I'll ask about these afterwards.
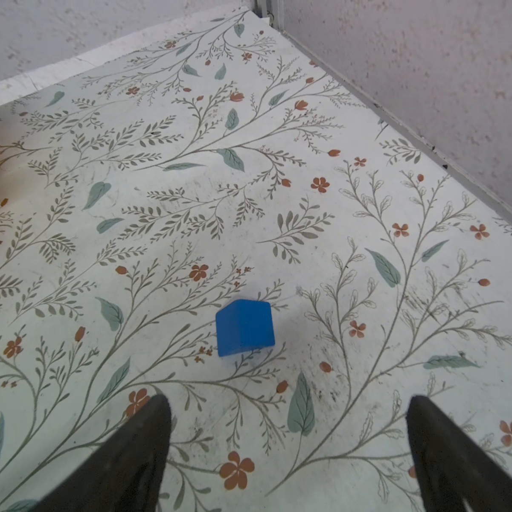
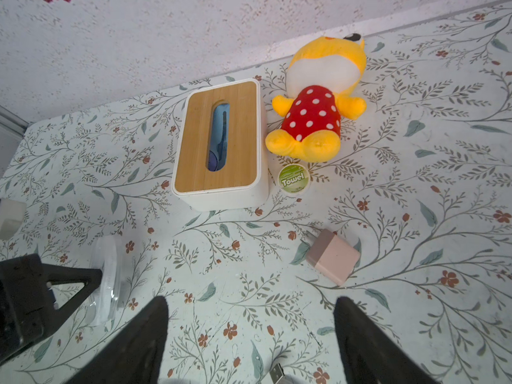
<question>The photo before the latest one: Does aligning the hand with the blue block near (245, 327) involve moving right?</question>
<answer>No</answer>
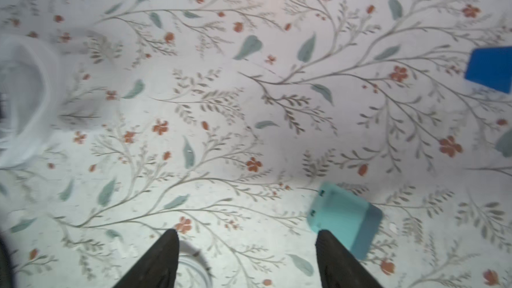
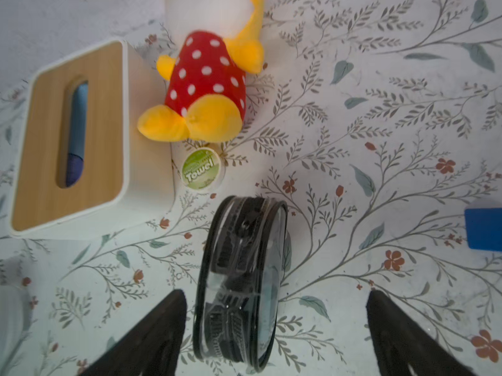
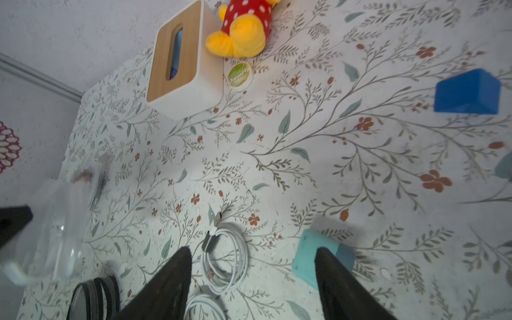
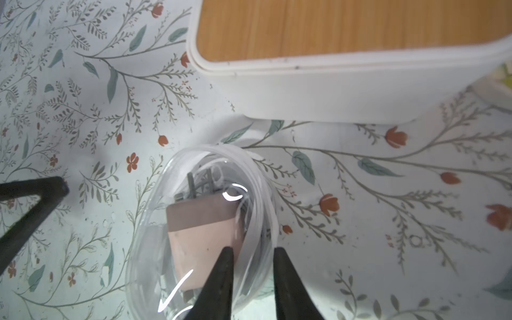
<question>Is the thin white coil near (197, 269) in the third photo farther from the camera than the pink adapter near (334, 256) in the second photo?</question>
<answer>No</answer>
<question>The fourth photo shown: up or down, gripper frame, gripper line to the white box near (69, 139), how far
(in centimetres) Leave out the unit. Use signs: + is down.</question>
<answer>-3.2</answer>
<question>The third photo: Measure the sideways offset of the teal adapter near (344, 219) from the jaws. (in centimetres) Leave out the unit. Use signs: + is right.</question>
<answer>7.6</answer>
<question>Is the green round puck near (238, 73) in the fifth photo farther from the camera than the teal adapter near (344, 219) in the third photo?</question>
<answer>Yes</answer>
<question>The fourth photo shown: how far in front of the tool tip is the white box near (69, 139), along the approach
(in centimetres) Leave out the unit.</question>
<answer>14.1</answer>
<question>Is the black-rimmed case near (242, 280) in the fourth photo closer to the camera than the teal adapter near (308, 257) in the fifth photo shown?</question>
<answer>Yes</answer>
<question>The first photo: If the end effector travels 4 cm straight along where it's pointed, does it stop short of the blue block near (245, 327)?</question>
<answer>Yes</answer>
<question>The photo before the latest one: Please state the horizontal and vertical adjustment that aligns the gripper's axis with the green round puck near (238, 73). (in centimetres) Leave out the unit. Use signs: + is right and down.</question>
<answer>[-2.6, -7.1]</answer>
